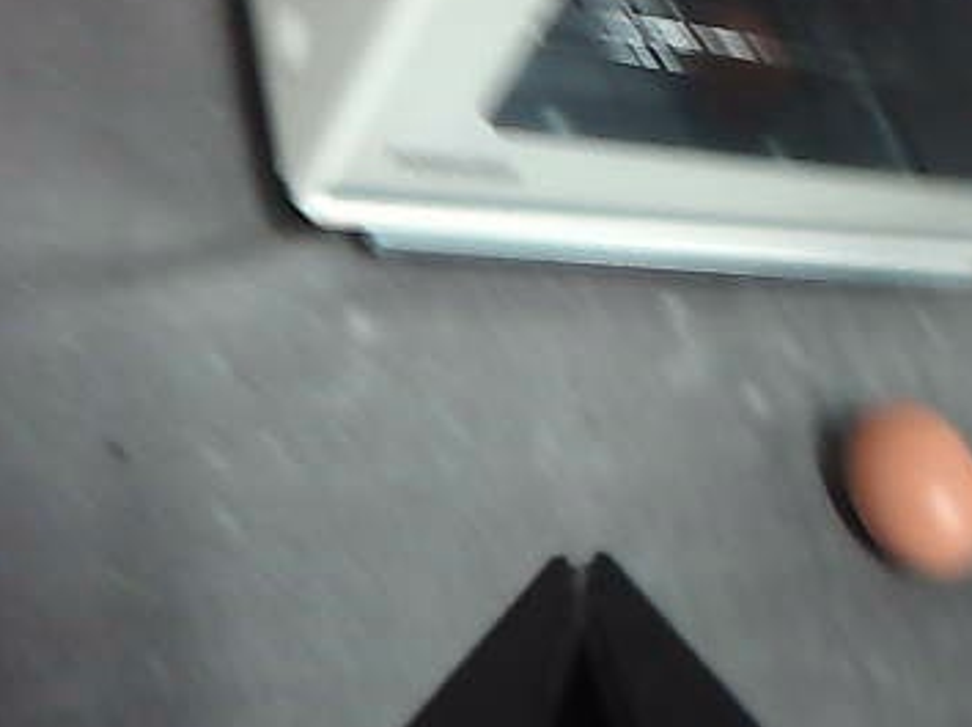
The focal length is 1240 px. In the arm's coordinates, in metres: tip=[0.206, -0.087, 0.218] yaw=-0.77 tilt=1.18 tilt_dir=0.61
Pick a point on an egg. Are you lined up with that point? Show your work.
Egg: pixel (918, 489)
Where the gripper would land if lowered straight down: below the picture
Offset right in the picture ≈ 0.196 m
Offset up in the picture ≈ 0.179 m
Picture right, in the arm's axes = (cos(yaw), sin(yaw)) = (cos(-0.77), sin(-0.77)) = (0.718, -0.696)
Picture up, in the arm's axes = (-sin(yaw), cos(yaw)) = (0.696, 0.718)
Move = offset right × picture right + offset up × picture up = 0.196 × (0.718, -0.696) + 0.179 × (0.696, 0.718) = (0.265, -0.008) m
Goal = tip + move = (0.206, -0.087) + (0.265, -0.008) = (0.471, -0.095) m
Distance to move = √(0.265² + (-0.008)²) = 0.265 m
Lined up (within 0.02 m)? 0.265 ≥ 0.02, so no
